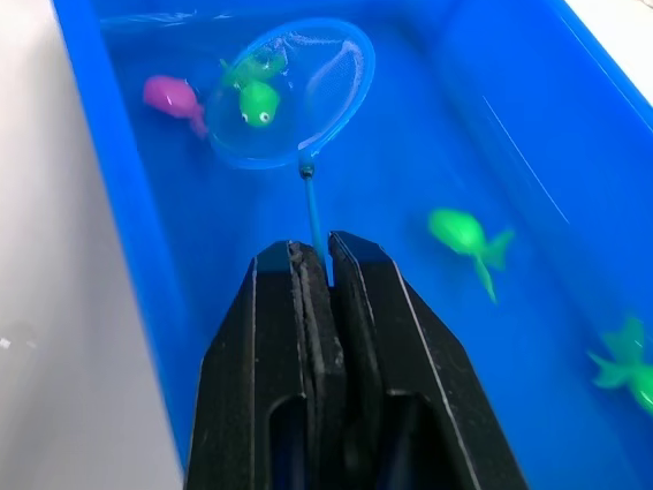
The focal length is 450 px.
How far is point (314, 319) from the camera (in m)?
0.066
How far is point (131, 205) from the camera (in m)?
0.110
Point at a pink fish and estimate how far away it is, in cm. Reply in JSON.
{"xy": [171, 95], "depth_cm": 19.1}
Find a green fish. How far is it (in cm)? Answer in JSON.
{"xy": [457, 230], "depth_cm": 18.7}
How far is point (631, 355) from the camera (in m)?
0.183
